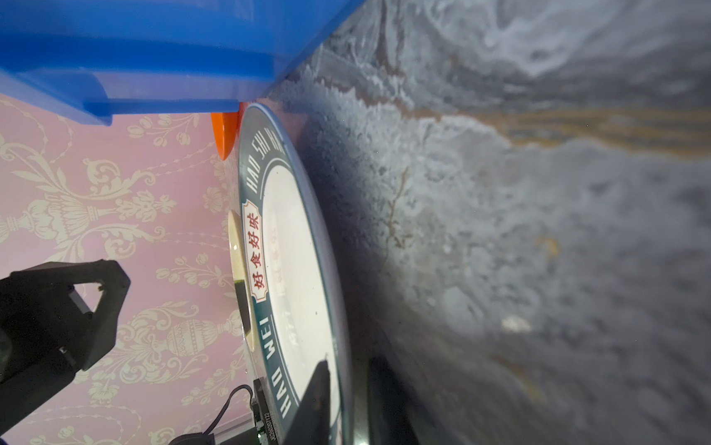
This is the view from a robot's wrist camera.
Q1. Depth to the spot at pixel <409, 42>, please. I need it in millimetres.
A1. I'd estimate 63 mm.

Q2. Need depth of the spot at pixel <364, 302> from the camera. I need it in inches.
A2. Its depth is about 3.9 in.

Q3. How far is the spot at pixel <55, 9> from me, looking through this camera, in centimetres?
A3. 5.9 cm.

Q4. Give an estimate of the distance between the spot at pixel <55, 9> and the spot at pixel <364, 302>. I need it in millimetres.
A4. 107 mm

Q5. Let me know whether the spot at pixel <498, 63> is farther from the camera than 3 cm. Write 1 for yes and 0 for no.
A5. 1

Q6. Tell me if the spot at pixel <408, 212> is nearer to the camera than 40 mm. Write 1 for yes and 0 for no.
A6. 0

